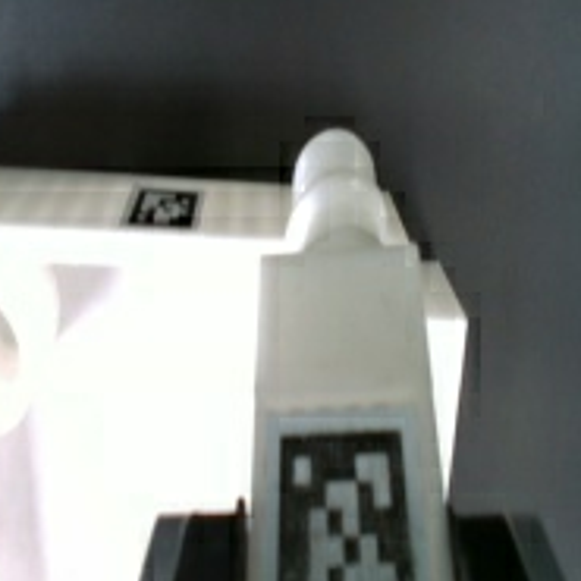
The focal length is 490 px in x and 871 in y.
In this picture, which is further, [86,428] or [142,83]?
[86,428]

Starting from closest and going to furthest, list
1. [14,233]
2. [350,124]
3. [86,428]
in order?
1. [14,233]
2. [350,124]
3. [86,428]

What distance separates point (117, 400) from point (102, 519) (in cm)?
3.3

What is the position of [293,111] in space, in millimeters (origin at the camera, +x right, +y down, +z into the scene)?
(1, -37, 179)

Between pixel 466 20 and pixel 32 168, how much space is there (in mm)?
156

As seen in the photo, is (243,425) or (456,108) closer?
(456,108)

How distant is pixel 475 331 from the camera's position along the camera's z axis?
0.203 metres

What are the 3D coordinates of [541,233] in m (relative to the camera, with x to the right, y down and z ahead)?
(0.100, -0.013, 0.195)

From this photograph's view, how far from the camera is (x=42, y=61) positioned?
17.1cm

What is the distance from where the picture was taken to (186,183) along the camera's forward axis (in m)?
0.181

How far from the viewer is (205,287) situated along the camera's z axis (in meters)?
0.193

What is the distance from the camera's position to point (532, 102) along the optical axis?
18.3 centimetres

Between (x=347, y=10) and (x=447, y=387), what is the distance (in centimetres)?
8.5

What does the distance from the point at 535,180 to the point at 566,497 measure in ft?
0.300

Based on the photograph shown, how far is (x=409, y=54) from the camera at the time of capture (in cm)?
17.7

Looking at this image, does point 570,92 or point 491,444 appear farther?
point 491,444

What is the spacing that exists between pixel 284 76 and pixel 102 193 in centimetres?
6.7

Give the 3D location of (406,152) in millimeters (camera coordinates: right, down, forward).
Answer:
(44, -29, 185)

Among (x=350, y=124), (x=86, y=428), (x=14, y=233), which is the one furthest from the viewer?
(x=86, y=428)

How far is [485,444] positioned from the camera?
216mm

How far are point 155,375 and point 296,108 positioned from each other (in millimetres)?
82

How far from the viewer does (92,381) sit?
0.199 m

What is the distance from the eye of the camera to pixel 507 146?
0.186 m
